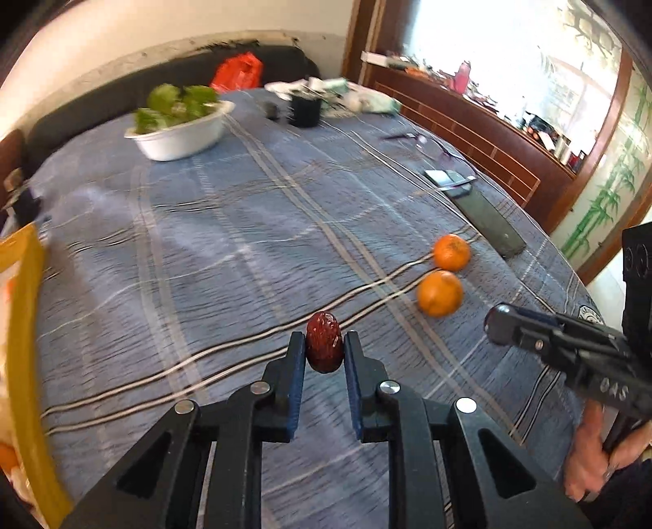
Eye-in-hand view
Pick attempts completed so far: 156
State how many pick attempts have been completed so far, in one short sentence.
So far, 156 pick attempts have been completed.
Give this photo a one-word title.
Grasping
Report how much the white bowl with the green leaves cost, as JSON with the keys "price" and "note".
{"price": null, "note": "The photo can't show what the bowl cost."}
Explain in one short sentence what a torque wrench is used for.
A torque wrench tightens a bolt or nut to a specific, measured torque.
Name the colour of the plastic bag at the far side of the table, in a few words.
Bright red-orange
the depth at point <190, 269>? Reply in plain English.
17.1 centimeters from the camera.
